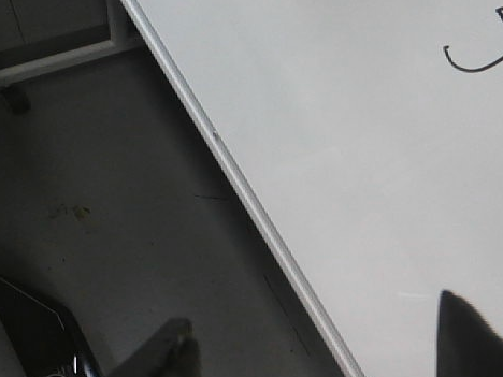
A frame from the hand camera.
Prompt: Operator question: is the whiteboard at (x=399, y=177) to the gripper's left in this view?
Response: no

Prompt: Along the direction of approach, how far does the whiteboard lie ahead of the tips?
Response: 29.7 cm

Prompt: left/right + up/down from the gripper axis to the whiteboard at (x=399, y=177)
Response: 6.3 cm to the right / 5.1 cm down

